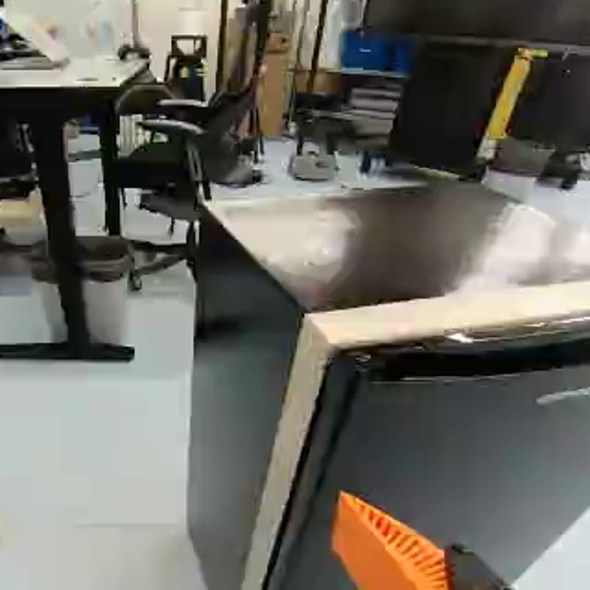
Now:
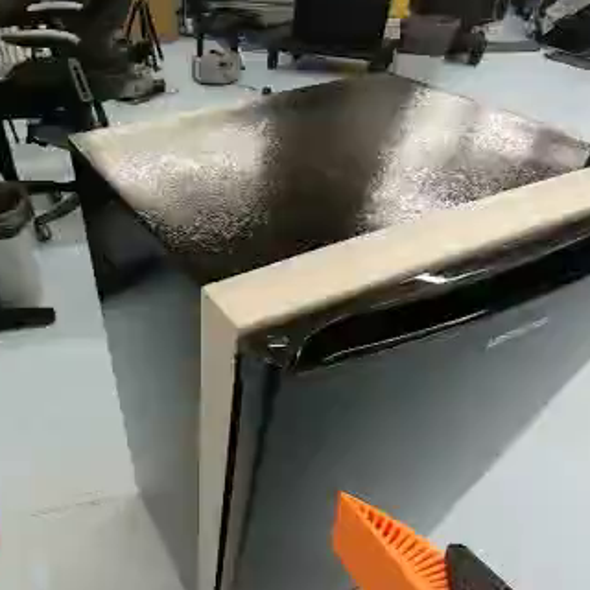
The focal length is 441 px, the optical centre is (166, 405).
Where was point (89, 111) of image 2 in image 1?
[197, 189]
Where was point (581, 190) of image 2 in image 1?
out of view
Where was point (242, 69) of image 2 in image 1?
[336, 169]
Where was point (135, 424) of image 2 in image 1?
[204, 449]
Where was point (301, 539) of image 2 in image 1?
hidden
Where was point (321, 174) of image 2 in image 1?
[409, 250]
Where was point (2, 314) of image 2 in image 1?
[90, 346]
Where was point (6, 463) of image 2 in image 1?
[70, 475]
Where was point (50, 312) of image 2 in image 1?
[131, 351]
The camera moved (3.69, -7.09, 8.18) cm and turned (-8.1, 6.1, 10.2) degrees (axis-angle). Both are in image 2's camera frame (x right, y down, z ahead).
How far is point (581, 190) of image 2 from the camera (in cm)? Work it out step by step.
Match in image 1: out of view, so can't triangulate
Depth ≈ 35.7 cm
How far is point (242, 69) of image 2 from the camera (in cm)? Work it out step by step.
Match in image 1: (336, 169)
Lens distortion: small
Without the rotation = (336, 169) rotated by (8.1, -6.1, -10.2) degrees = (245, 66)
Parallax in x = 245 − 242 = 3 px, too small to triangulate
Depth ≈ 350.4 cm
